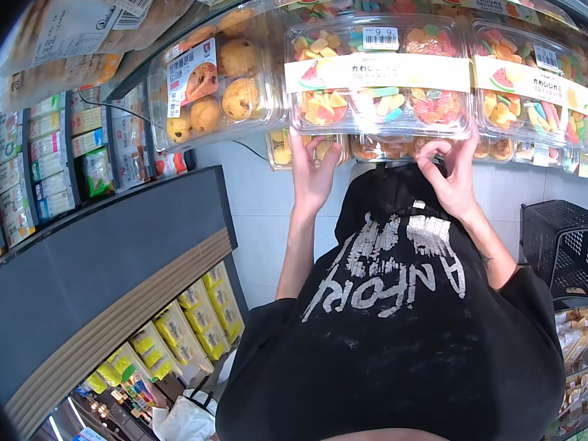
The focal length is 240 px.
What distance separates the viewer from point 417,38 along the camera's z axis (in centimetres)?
18.3

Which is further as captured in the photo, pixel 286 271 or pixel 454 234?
pixel 286 271

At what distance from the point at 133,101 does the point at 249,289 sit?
5.403 ft

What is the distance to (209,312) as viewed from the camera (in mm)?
1592

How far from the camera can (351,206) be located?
1.568 ft

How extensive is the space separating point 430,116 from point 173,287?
138.6cm

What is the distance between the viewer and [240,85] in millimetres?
243

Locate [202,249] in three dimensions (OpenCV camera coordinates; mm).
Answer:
(-580, 178, 1423)

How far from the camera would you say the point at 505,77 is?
0.148 meters

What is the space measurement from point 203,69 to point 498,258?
0.487 m

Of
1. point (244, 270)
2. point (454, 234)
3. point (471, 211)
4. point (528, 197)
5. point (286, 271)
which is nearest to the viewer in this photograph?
point (471, 211)

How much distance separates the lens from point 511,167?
0.878 metres

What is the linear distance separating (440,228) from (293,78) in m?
0.291

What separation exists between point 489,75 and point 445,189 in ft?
0.502

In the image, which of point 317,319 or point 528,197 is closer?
point 317,319

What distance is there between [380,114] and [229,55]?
19.6 cm

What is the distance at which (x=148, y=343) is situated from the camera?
109.0 centimetres

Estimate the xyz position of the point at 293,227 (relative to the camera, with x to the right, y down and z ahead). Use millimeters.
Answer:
(-1, 10, 343)

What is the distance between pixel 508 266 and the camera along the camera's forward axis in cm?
25.0

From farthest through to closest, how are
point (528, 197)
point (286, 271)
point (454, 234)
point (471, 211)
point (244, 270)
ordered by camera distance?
point (244, 270) → point (528, 197) → point (286, 271) → point (454, 234) → point (471, 211)

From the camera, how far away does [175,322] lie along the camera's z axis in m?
1.280

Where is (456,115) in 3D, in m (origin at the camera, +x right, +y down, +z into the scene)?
(0.183, -0.125, 0.209)

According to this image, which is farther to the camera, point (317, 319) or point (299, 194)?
point (299, 194)
